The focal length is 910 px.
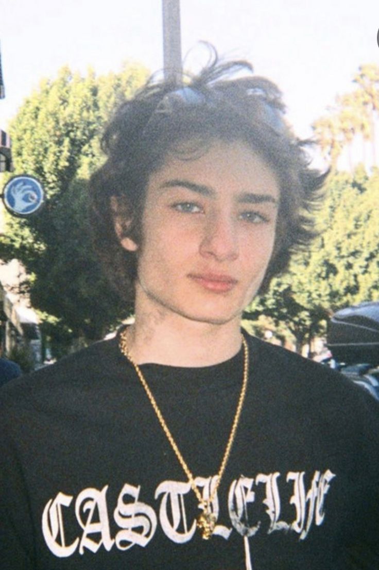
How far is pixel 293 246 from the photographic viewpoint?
2.05 m

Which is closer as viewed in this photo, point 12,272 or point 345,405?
point 345,405

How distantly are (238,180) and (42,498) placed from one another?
658 mm

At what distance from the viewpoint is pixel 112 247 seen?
6.58 feet

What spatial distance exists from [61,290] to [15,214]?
8162 millimetres

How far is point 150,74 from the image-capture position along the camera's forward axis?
1.96 meters

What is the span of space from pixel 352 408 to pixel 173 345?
1.22 feet

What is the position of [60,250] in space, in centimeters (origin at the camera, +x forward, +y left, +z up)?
(2389, 340, 92)

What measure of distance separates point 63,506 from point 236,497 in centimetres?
30

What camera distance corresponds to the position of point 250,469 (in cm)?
161

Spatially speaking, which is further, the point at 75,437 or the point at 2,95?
the point at 2,95

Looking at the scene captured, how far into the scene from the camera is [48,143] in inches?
949

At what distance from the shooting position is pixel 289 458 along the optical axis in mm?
1644

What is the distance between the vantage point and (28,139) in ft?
79.0

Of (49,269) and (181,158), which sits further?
(49,269)

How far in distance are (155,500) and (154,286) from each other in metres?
0.39

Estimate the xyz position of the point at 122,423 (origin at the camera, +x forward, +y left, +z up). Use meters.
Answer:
(1.59, 0.12, -0.24)

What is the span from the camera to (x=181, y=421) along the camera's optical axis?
161 cm

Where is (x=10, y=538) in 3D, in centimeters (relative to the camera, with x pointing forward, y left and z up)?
(151, 30, -42)

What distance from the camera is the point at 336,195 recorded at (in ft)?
97.3

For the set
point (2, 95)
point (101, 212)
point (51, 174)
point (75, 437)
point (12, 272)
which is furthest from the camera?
point (12, 272)

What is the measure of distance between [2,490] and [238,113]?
806 millimetres

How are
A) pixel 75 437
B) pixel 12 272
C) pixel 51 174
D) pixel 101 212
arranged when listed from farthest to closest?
pixel 12 272, pixel 51 174, pixel 101 212, pixel 75 437
